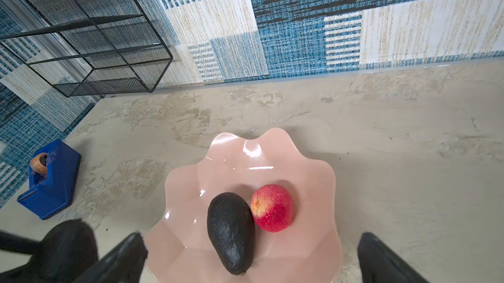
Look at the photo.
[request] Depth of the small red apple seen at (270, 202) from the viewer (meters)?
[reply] Estimated at 0.287 meters.
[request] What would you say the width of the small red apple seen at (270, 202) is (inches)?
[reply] 2.2 inches
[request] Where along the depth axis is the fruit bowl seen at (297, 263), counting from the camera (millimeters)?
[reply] Around 260 millimeters.
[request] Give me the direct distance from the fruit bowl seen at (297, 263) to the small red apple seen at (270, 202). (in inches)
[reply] They're about 2.8 inches apart.
